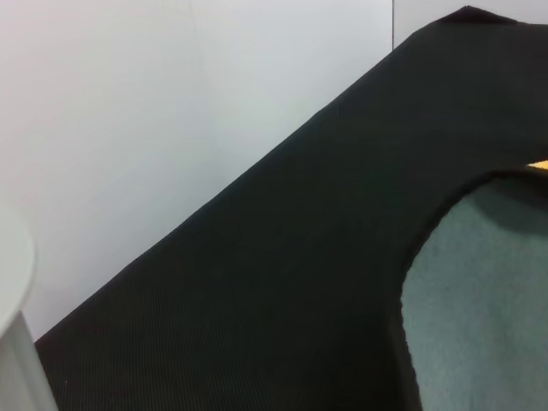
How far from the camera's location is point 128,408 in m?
0.345

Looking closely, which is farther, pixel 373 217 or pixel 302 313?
pixel 373 217

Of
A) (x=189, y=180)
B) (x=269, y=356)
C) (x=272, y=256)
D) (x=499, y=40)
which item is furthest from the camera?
(x=499, y=40)

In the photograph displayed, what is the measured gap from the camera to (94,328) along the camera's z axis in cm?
40.6

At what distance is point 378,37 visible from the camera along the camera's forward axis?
858 millimetres

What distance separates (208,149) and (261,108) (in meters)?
0.095

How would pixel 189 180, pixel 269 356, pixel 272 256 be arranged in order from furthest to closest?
pixel 189 180, pixel 272 256, pixel 269 356

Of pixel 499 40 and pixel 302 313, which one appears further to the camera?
pixel 499 40

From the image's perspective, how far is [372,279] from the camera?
1.366ft

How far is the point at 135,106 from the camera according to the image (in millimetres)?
507

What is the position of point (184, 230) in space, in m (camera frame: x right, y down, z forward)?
(-0.071, 0.020, 0.492)

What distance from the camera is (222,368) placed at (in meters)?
0.362

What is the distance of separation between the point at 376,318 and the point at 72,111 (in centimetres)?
26.3

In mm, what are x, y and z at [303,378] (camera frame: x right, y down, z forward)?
(17, 98, 350)

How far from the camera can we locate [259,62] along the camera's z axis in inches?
25.31

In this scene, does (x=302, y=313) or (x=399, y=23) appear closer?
(x=302, y=313)

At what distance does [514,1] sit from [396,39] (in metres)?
0.160

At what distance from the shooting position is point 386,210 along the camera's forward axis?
489mm

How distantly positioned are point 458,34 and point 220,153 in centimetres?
38.9

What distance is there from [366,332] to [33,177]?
0.254m

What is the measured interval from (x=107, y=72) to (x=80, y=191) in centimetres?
9.4

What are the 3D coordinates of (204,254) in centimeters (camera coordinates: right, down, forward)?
(-5.3, 3.7, 46.2)

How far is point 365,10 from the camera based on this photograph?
0.811 metres
